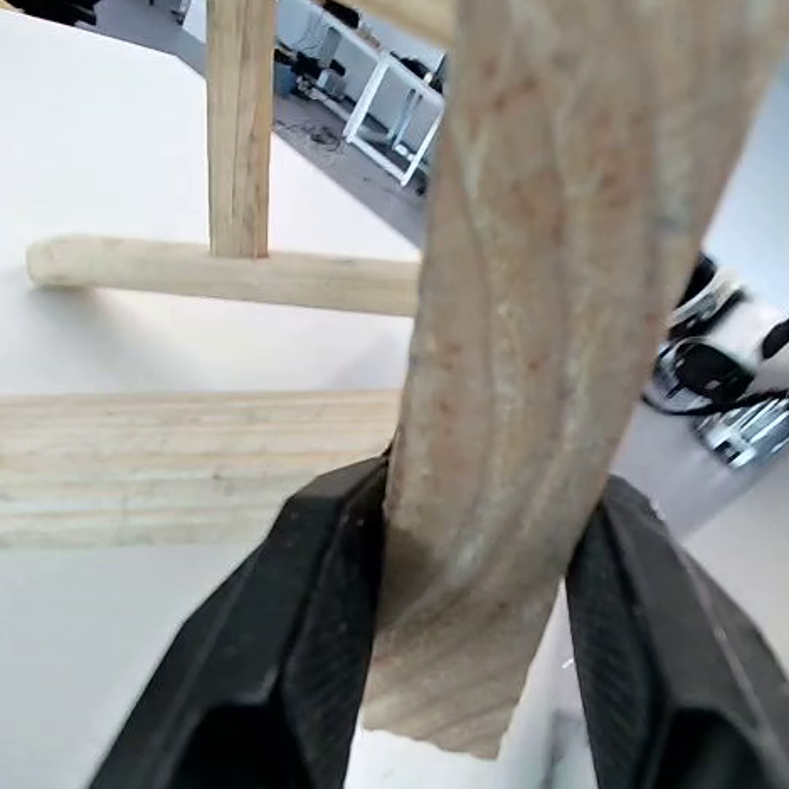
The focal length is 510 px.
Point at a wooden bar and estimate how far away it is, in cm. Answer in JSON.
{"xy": [244, 207], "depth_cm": 24.1}
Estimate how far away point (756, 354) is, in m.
0.36
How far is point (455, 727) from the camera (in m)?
0.10
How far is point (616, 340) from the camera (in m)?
0.06
